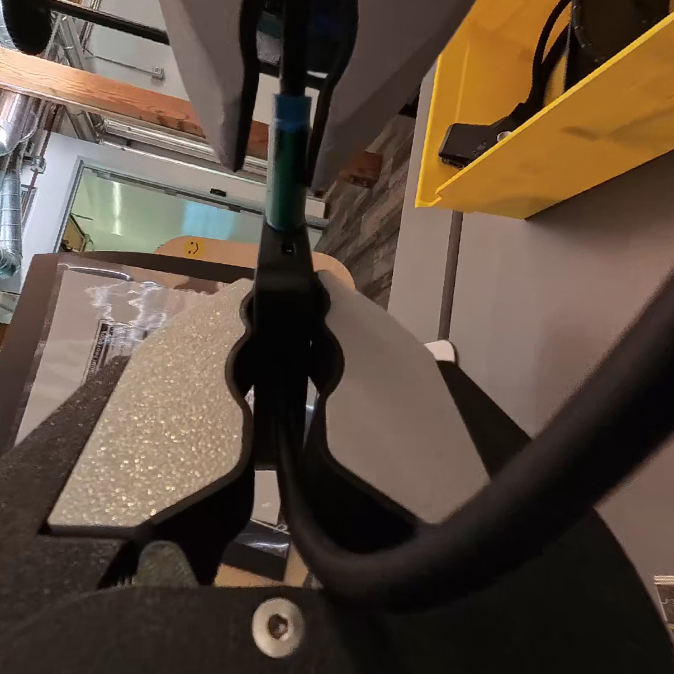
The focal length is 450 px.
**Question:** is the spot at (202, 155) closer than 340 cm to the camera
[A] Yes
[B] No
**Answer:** B

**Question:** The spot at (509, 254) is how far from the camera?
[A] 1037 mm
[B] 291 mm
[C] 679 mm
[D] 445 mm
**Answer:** D

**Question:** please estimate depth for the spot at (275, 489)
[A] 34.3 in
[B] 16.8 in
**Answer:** B

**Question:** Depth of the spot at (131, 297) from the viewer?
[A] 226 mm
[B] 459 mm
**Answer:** B

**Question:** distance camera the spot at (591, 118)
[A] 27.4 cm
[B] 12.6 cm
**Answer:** A

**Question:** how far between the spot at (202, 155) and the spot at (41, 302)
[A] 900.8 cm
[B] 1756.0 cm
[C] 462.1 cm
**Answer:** C

